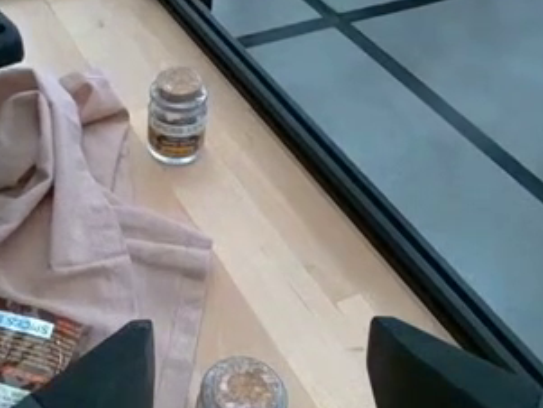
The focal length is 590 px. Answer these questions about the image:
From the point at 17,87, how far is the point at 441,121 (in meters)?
1.79

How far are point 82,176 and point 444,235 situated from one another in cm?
142.7

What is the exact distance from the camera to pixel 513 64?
2.35 metres

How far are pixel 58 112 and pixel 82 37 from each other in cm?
17.0

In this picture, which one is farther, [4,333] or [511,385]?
[4,333]

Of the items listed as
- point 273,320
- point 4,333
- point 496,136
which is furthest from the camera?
point 496,136

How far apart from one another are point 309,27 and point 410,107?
21.16 inches

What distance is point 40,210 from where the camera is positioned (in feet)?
1.16

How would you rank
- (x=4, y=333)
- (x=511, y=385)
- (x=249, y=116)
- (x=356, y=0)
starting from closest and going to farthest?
(x=511, y=385), (x=4, y=333), (x=249, y=116), (x=356, y=0)

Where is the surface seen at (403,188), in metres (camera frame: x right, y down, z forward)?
(0.377, -0.041, 1.774)

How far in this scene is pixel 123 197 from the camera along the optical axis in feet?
1.29

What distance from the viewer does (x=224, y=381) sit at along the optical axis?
0.26m

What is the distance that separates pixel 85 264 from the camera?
0.34m

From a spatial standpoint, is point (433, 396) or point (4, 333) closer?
point (433, 396)

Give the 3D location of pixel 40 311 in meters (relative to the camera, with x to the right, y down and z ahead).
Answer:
(-0.127, 0.059, 0.308)

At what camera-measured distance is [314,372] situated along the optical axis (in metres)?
0.33

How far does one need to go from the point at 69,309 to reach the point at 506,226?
1.61m

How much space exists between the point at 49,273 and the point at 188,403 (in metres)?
0.11

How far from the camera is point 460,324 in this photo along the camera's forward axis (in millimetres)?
358

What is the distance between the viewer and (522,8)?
267.3 cm

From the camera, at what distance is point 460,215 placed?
1735 mm

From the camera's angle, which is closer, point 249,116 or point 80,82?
point 80,82

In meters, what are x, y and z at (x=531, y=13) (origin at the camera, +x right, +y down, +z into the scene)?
(1.075, -0.790, 2.660)
